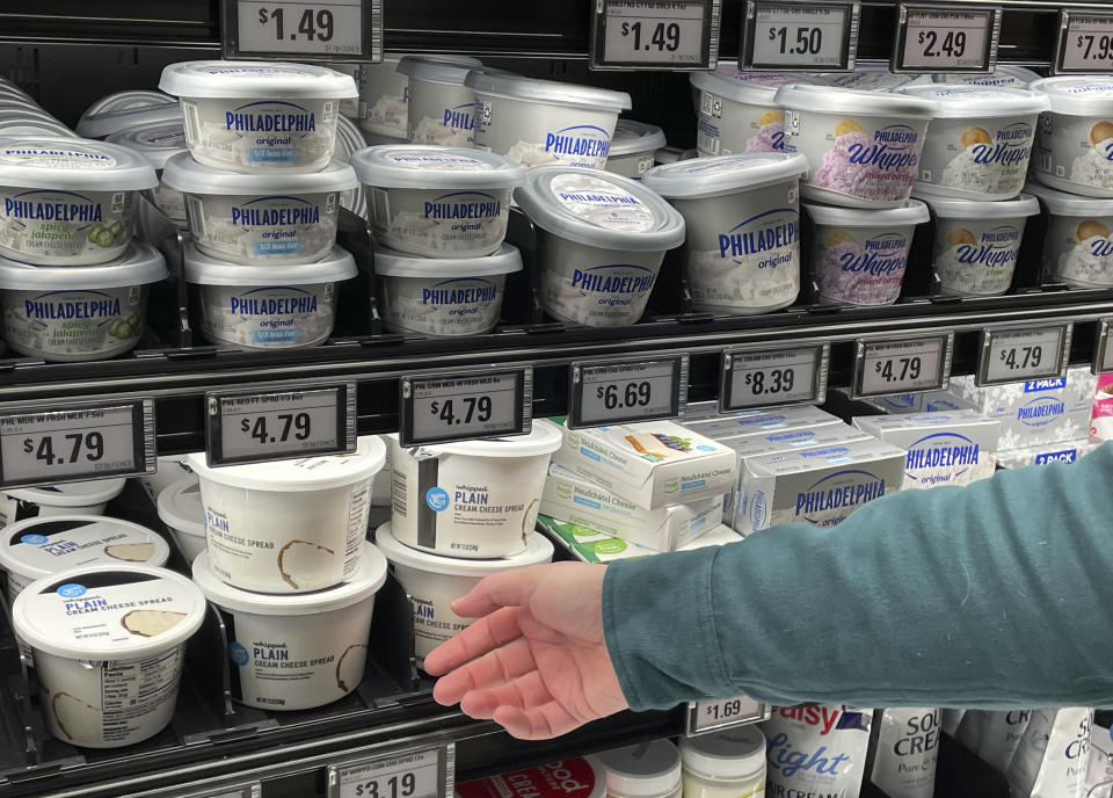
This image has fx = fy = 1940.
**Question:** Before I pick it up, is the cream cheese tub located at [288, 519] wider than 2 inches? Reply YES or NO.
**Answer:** YES

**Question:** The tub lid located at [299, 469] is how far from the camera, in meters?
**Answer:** 1.151

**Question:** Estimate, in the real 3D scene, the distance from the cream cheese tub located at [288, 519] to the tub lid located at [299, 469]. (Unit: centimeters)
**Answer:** 3.0

